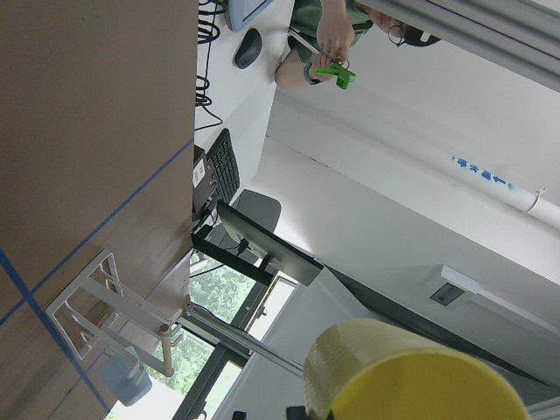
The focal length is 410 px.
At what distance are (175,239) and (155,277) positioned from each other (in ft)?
0.347

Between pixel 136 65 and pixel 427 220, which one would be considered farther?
pixel 427 220

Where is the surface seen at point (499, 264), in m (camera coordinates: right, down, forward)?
(1.245, 0.298, 2.315)

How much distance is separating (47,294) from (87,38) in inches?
14.58

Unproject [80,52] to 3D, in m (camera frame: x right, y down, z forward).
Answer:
(-0.212, -0.170, 0.429)

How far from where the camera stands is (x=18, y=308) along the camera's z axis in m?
0.547

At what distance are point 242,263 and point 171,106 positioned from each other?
0.676 m

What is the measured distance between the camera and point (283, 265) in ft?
4.071

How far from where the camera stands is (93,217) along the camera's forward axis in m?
0.608

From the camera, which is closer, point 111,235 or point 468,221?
point 111,235

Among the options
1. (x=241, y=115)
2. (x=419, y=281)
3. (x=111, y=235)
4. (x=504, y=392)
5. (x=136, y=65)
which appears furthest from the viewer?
(x=419, y=281)

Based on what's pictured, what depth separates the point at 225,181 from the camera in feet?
4.663

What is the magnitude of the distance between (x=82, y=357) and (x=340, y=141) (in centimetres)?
202.4

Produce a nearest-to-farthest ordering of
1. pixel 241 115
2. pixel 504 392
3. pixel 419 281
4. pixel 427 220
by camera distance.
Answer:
1. pixel 504 392
2. pixel 241 115
3. pixel 427 220
4. pixel 419 281

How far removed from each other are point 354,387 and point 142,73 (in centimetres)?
48.6

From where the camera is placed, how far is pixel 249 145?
1541 mm

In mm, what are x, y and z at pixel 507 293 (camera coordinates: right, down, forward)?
(1366, 488, 2440)

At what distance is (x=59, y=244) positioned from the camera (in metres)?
0.565

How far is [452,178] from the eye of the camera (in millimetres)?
2499

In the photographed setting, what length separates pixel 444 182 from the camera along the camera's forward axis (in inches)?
97.47

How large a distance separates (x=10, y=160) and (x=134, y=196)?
0.280 metres

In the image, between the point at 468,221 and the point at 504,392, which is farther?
the point at 468,221

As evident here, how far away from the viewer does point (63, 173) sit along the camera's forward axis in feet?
1.639
